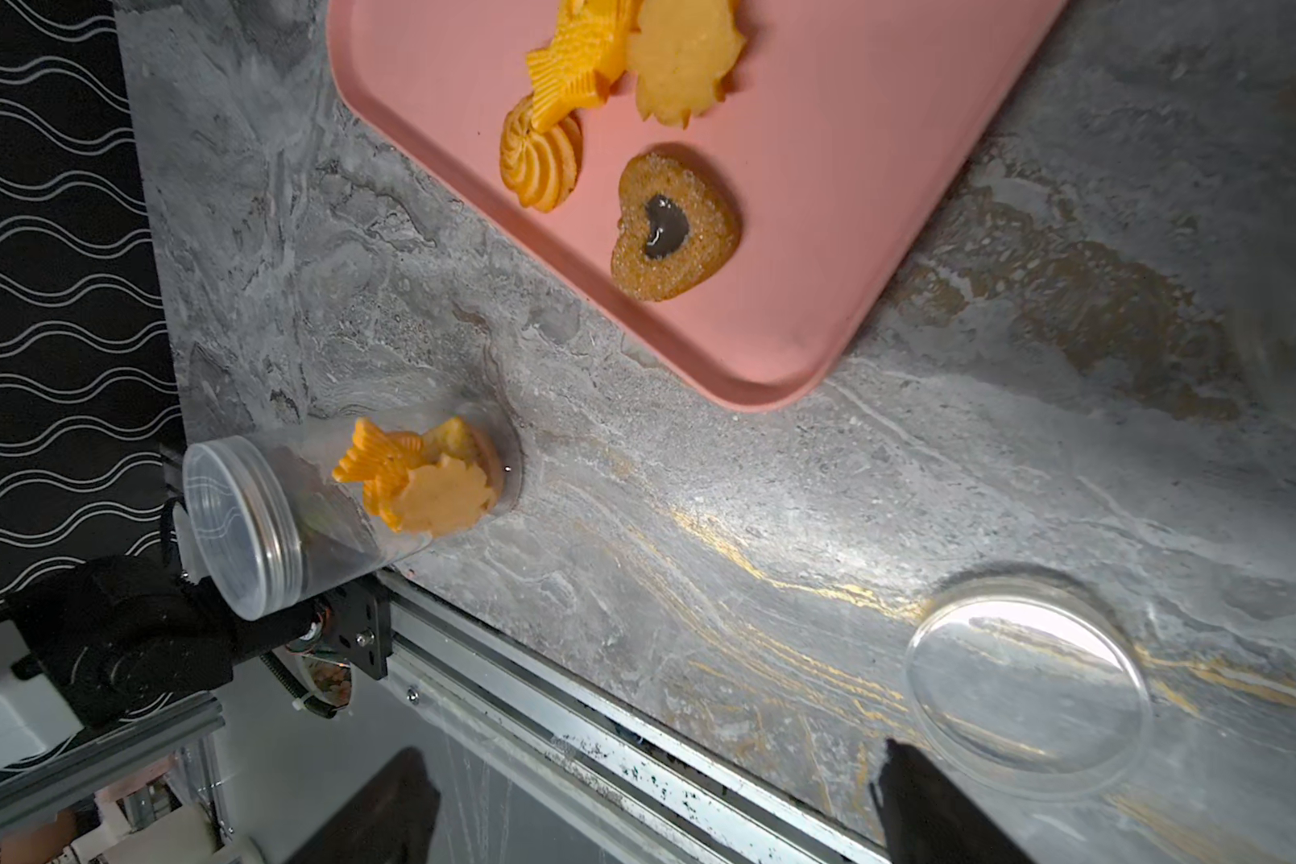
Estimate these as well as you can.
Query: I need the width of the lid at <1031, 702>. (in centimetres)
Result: 6.8cm
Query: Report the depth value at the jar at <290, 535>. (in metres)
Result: 0.197m
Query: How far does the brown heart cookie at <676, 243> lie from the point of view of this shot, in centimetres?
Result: 19.6cm
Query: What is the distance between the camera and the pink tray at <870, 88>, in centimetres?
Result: 16.3cm
